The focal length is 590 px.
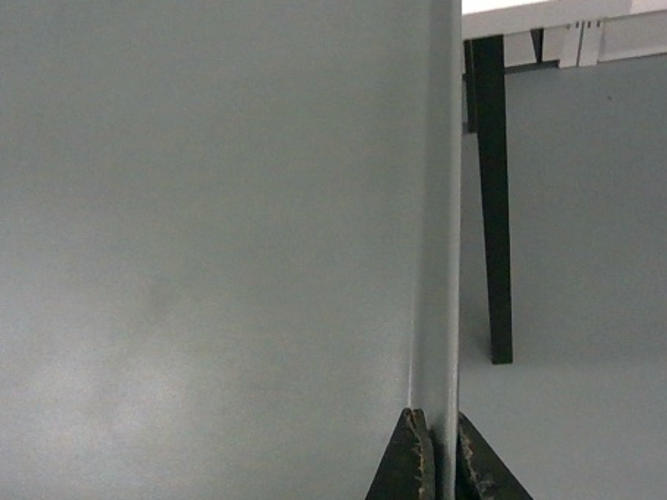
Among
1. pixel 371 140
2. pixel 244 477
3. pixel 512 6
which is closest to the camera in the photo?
pixel 244 477

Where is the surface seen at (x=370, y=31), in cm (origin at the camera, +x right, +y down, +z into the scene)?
(1.0, -5.6, 15.6)

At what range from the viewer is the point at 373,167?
0.434ft

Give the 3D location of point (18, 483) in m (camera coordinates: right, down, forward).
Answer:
(-0.061, 0.046, 0.116)

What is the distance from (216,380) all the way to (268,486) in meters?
0.024

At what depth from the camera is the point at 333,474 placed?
101 millimetres

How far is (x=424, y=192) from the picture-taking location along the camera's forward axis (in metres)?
0.131

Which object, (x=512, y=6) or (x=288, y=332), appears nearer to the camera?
(x=288, y=332)

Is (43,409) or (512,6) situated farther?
(512,6)

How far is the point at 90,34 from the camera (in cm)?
18.0

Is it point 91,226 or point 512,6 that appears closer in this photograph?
point 91,226

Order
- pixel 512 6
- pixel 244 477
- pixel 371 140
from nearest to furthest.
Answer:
pixel 244 477 < pixel 371 140 < pixel 512 6

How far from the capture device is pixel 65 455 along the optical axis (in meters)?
0.116

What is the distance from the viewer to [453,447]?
8.3 cm

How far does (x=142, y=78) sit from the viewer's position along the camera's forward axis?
164 millimetres

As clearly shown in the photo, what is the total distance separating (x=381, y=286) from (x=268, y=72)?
2.65 inches

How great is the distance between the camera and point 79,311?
131mm

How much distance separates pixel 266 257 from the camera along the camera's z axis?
0.127 metres

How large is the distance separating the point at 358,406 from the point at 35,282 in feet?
0.268

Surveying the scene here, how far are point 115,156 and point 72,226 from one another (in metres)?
0.021

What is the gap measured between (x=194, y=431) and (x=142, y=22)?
12.2cm

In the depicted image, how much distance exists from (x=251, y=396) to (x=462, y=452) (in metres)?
0.046

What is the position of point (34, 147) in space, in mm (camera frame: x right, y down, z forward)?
(-78, -27, 163)
